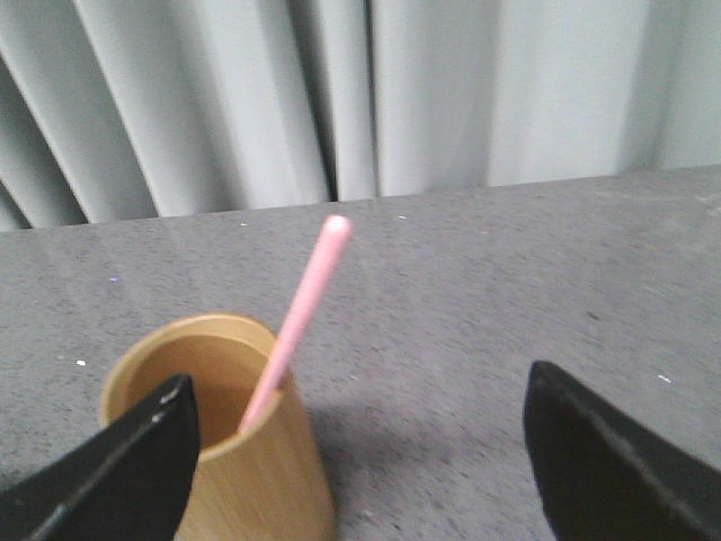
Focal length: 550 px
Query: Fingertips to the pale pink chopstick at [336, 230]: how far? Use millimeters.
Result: 71 millimeters.
